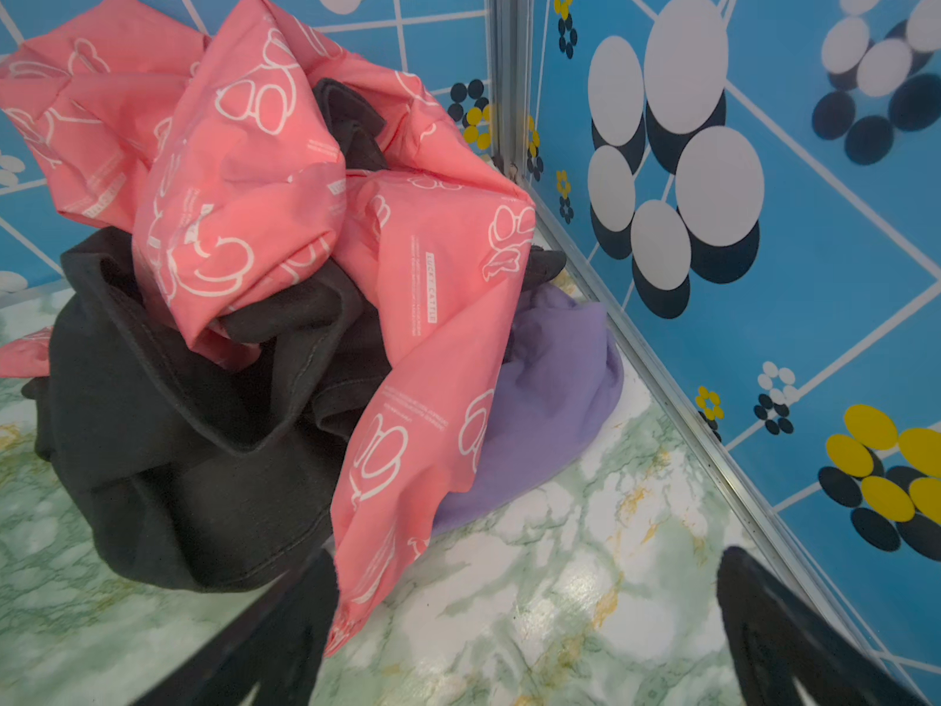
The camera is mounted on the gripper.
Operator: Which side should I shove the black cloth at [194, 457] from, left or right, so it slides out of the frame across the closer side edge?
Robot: right
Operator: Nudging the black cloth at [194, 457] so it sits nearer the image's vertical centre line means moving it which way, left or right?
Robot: right
